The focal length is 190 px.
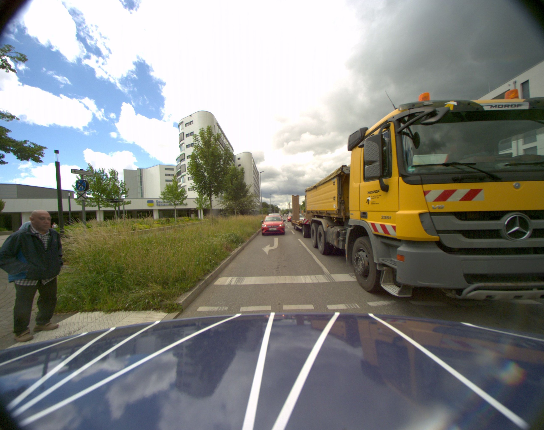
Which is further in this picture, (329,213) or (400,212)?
(329,213)

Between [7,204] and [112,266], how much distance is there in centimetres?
4394

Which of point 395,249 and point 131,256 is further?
point 131,256

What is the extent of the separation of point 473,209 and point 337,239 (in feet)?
10.3

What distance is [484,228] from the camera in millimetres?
2450

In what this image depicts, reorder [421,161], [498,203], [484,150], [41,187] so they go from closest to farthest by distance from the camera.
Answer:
[498,203]
[484,150]
[421,161]
[41,187]

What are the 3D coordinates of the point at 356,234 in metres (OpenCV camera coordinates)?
(1.61, 0.33, 3.71)

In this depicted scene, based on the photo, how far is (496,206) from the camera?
2414mm

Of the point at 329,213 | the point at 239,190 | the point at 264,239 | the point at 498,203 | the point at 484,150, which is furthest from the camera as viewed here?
the point at 239,190

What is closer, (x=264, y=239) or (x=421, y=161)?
(x=421, y=161)

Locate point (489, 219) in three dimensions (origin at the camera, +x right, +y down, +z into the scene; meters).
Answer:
(2.75, 0.03, 2.42)

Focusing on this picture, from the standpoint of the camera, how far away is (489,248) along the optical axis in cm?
246

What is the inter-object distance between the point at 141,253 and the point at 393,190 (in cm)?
560

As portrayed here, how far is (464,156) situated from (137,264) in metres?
7.03

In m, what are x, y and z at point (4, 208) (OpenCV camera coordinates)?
(-39.64, -1.25, 28.14)

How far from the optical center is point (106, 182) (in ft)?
65.9

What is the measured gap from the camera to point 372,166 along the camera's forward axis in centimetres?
309

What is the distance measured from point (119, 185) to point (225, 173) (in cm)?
1777

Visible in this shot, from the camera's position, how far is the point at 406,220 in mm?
2535

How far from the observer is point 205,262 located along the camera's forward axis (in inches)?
199

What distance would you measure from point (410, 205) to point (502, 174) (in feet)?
4.12

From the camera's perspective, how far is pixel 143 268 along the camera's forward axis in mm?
4004

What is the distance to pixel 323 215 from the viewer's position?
6.08 metres
